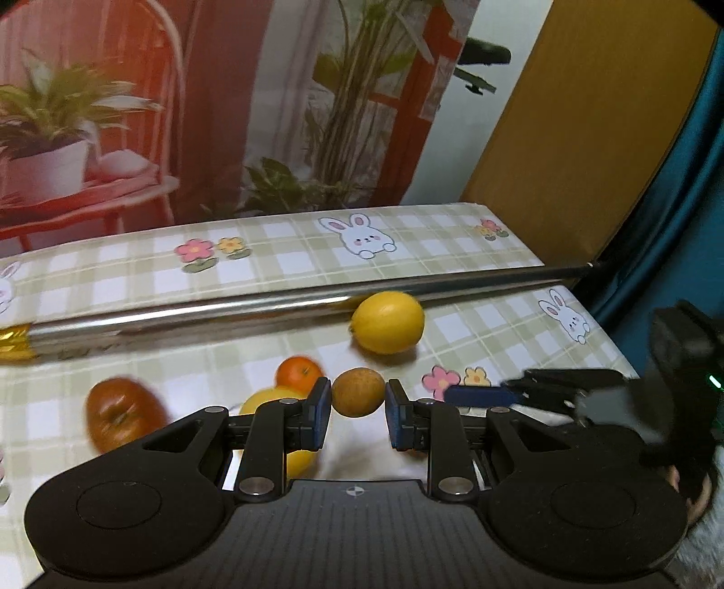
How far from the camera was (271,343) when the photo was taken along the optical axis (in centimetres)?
28.0

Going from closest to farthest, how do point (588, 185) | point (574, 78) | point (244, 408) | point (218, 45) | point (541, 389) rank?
1. point (244, 408)
2. point (541, 389)
3. point (218, 45)
4. point (574, 78)
5. point (588, 185)

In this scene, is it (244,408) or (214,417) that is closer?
(214,417)

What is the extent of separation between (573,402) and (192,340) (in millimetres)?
300

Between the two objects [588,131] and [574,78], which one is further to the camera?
[588,131]

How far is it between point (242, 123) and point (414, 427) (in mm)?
520

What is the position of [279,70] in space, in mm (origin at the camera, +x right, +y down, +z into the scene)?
(-115, -358, 414)

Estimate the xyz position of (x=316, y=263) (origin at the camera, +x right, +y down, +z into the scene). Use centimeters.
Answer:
(-4.2, -4.6, 36.4)

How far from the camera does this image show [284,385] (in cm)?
23.0

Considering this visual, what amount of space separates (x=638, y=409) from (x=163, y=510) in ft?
0.761

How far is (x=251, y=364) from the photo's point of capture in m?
0.262

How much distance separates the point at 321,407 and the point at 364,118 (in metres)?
0.579

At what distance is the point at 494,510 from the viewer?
50 millimetres

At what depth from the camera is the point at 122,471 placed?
0.180 ft

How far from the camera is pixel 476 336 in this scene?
1.154 feet

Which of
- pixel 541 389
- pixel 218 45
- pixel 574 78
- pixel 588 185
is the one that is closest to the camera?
pixel 541 389

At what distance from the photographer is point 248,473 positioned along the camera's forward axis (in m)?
0.065

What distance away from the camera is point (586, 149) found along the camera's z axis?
449mm

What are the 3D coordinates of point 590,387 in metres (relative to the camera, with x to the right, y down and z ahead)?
(0.168, 0.058, 0.195)

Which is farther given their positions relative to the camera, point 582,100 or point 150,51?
point 582,100

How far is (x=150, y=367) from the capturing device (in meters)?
0.230

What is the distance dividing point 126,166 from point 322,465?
1.609ft

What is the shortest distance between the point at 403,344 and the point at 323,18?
1.572 ft
